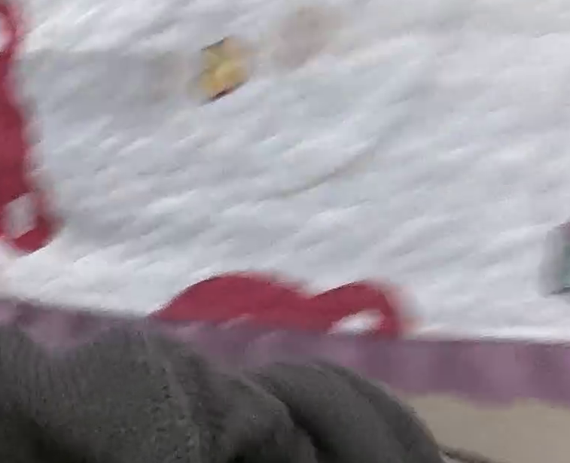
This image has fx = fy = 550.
Query: What is the direct line distance between the surface at (257, 344) and the surface at (521, 385) in inches? Number only.
Result: 7.6
Query: how far away is the surface at (445, 324) from the camera in this shot
[inches] Number only.
Result: 14.3
Query: What distance is the surface at (314, 350) from the camera at in inches? Number only.
Result: 15.4
Query: Tell me the distance between the surface at (437, 321) and the surface at (208, 25). [inches] Number only.
Result: 9.8
Query: i need the depth for the surface at (437, 321)
[inches] Number only.
Result: 14.3
Query: depth of the surface at (521, 385)
[inches] Number only.
Result: 13.9
Query: depth of the surface at (208, 25)
[inches] Number only.
Result: 14.2
